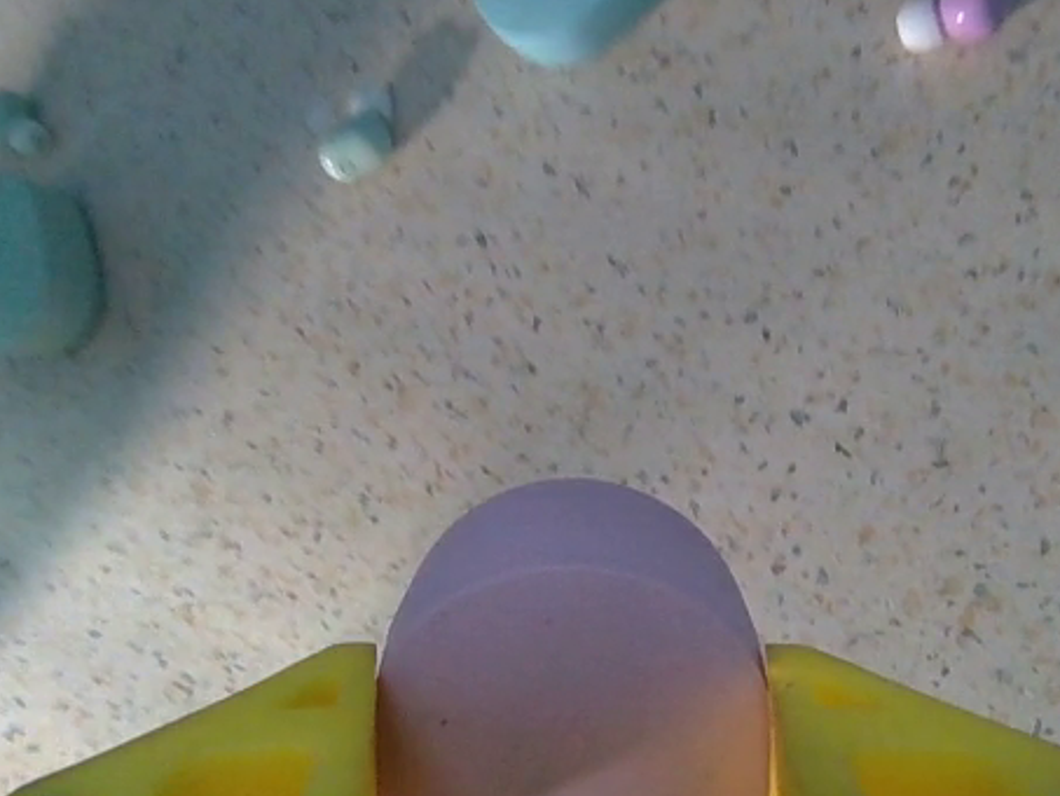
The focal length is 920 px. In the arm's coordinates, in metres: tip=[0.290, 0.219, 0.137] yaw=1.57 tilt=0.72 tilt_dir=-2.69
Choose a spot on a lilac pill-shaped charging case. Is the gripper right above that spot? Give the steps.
Lilac pill-shaped charging case: pixel (574, 647)
Spot straight below the gripper: (578, 703)
Error right in the picture ≈ 0.004 m
Error up in the picture ≈ 0.007 m
Picture right, in the arm's axes = (cos(yaw), sin(yaw)) = (cos(1.57), sin(1.57)) = (0.001, 1.000)
Picture up, in the arm's axes = (-sin(yaw), cos(yaw)) = (-1.000, 0.001)
Move = error right * picture right + error up * picture up = 0.004 * (0.001, 1.000) + 0.007 * (-1.000, 0.001) = (-0.007, 0.004) m
New position = tip + move = (0.290, 0.219) + (-0.007, 0.004) = (0.283, 0.223) m
Distance to move = sqrt((-0.007)^2 + 0.004^2) = 0.008 m
Lined up (within 0.02 m)? 0.008 < 0.02, so yes
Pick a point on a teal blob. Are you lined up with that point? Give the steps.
Teal blob: pixel (24, 261)
Spot straight below the gripper: (578, 703)
Error right in the picture ≈ -0.221 m
Error up in the picture ≈ 0.101 m
Picture right, in the arm's axes = (cos(yaw), sin(yaw)) = (cos(1.57), sin(1.57)) = (0.001, 1.000)
Picture up, in the arm's axes = (-sin(yaw), cos(yaw)) = (-1.000, 0.001)
Move = error right * picture right + error up * picture up = -0.221 * (0.001, 1.000) + 0.101 * (-1.000, 0.001) = (-0.101, -0.221) m
New position = tip + move = (0.290, 0.219) + (-0.101, -0.221) = (0.189, -0.002) m
Distance to move = sqrt((-0.101)^2 + (-0.221)^2) = 0.243 m
Lined up (within 0.02 m)? 0.243 >= 0.02, so no
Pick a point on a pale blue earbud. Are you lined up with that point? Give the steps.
Pale blue earbud: pixel (356, 136)
Spot straight below the gripper: (578, 703)
Error right in the picture ≈ -0.106 m
Error up in the picture ≈ 0.125 m
Picture right, in the arm's axes = (cos(yaw), sin(yaw)) = (cos(1.57), sin(1.57)) = (0.001, 1.000)
Picture up, in the arm's axes = (-sin(yaw), cos(yaw)) = (-1.000, 0.001)
Move = error right * picture right + error up * picture up = -0.106 * (0.001, 1.000) + 0.125 * (-1.000, 0.001) = (-0.125, -0.106) m
New position = tip + move = (0.290, 0.219) + (-0.125, -0.106) = (0.165, 0.113) m
Distance to move = sqrt((-0.125)^2 + (-0.106)^2) = 0.164 m
Lined up (within 0.02 m)? 0.164 >= 0.02, so no
